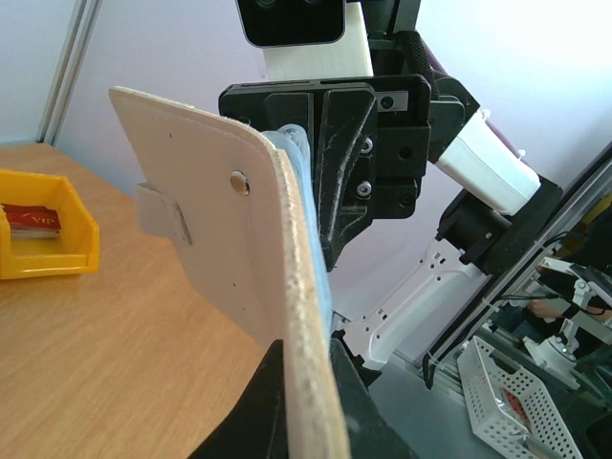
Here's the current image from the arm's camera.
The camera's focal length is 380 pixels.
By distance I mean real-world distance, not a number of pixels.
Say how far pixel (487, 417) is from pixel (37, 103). Approximately 1.129 m.
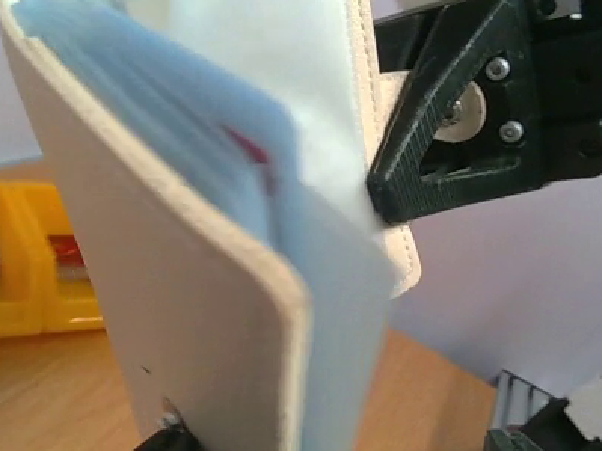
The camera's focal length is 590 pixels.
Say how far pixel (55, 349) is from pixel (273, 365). Approximately 0.534 m.
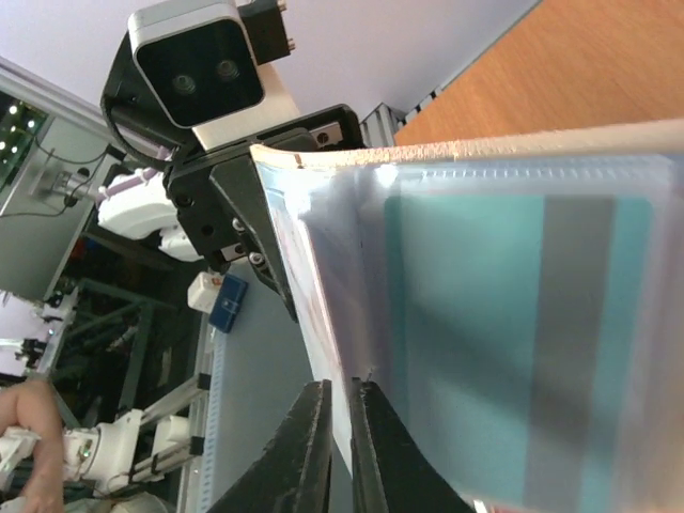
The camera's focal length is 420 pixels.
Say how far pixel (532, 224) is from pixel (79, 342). Approximately 4.023 m.
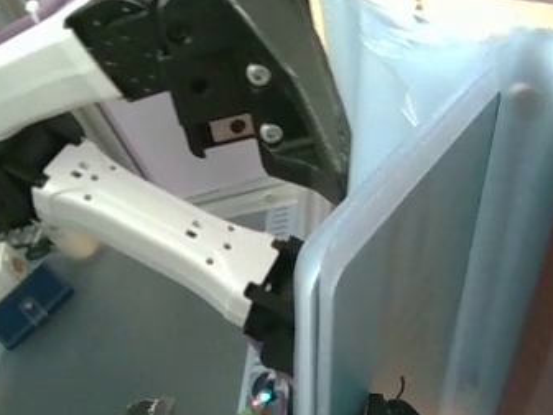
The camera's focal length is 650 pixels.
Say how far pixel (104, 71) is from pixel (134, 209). Approximately 0.169 m.
